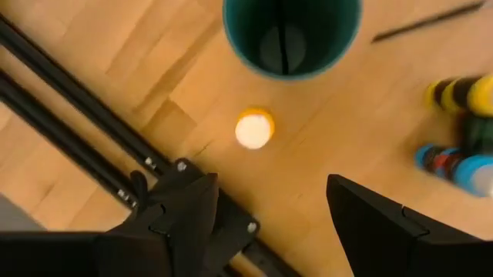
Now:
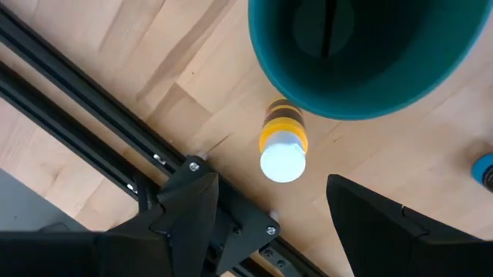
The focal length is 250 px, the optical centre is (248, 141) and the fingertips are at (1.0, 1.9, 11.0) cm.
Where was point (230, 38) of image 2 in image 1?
[212, 62]
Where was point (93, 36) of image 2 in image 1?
[102, 63]
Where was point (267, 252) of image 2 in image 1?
[249, 251]
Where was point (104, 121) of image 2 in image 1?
[104, 129]
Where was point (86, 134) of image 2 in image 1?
[85, 145]
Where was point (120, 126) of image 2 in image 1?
[119, 135]
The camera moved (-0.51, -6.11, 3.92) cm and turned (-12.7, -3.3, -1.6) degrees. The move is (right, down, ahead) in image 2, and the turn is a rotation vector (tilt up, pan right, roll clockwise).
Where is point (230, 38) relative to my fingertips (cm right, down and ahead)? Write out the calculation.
Same point in image 1: (212, 62)
Lens distortion: small
Without the rotation = (212, 62) rotated by (12.7, 3.3, 1.6) degrees = (227, -5)
Disparity in y = -5 − 38 = -43 px
Pixels from centre = -5 − 141 = -146 px
Depth = (focal length × move down − pixels from centre × move ahead) ÷ disparity = (250 × (-6.11) − (-146) × 3.92) ÷ (-43) = (-1527.5 − (-572.32)) ÷ (-43) = -955.18 ÷ (-43) = 22.2 cm
Right of the camera = (x − centre x) × depth ÷ focal length = (230 − 248) × 22.2 ÷ 250 = -1.6 cm
Down from the camera = (y − centre y) × depth ÷ focal length = (38 − 141) × 22.2 ÷ 250 = -9.1 cm
From the fingertips = (right, down, depth) − fingertips = (-1.6, -9.1, 22.2) − (1.0, 1.9, 11.0) = (-2.6, -11.0, 11.2) cm
Would the fingertips close on that exact spot? no
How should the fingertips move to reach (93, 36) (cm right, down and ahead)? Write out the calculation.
Same point in image 1: (102, 63)
Lens distortion: small
Without the rotation = (102, 63) rotated by (12.7, 3.3, 1.6) degrees = (110, -4)
Disparity in y = -4 − 36 = -40 px
Pixels from centre = -4 − 141 = -145 px
Depth = (focal length × move down − pixels from centre × move ahead) ÷ disparity = (250 × (-6.11) − (-145) × 3.92) ÷ (-40) = (-1527.5 − (-568.4)) ÷ (-40) = -959.1 ÷ (-40) = 24.0 cm
Right of the camera ≈ -15.1 cm
Down from the camera ≈ -10.2 cm
From the fingertips = (right, down, depth) − fingertips = (-15.1, -10.2, 24.0) − (1.0, 1.9, 11.0) = (-16.1, -12.1, 13.0) cm
Would the fingertips close on that exact spot? no
